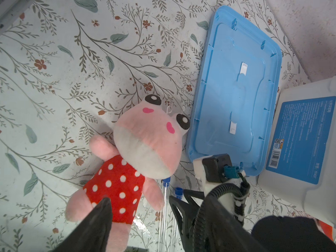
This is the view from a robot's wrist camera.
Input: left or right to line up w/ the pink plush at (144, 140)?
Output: left
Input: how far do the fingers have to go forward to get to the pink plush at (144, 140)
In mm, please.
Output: 91mm
